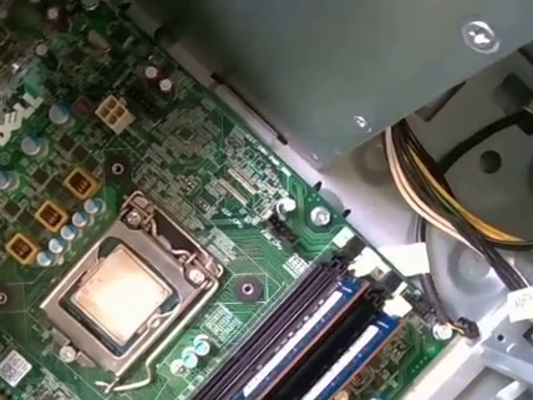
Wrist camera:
Prompt: How wide do my fingers need to spread to hold the processor socket at [133, 292]? In mm, please.
Response: About 69 mm, judging by the image.

Prompt: Could you estimate how far the processor socket at [133, 292] is from the camera? In mm, please.
Response: Maybe 206 mm.

Prompt: Could you estimate how far the green motherboard at [138, 232] is from the camera? In mm, please.
Response: Looks like 206 mm.

